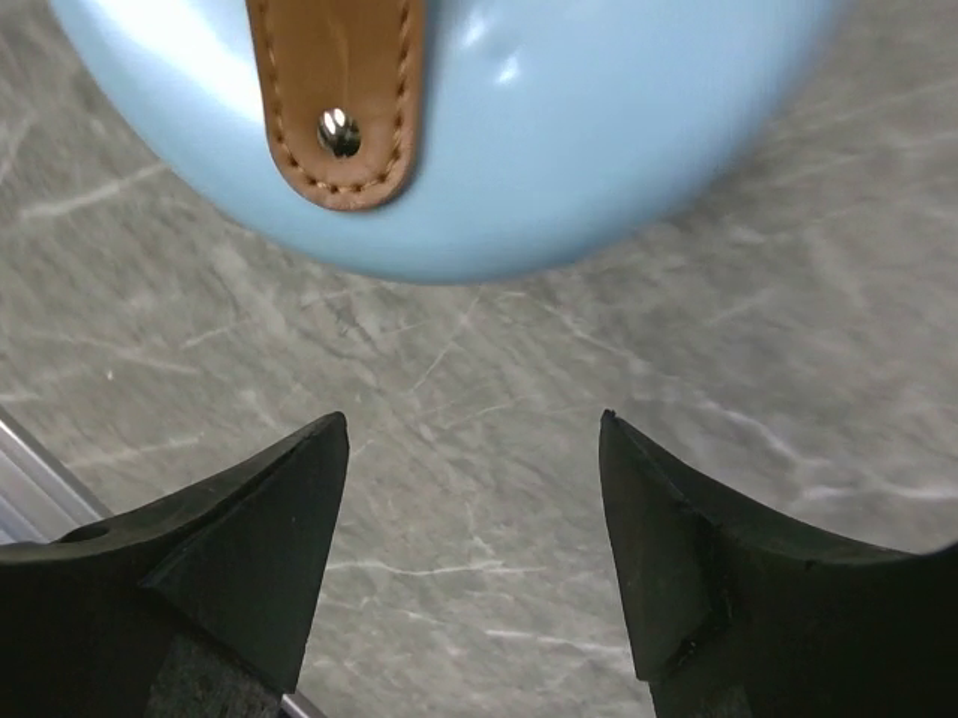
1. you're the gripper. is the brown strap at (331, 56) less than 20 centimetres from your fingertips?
Yes
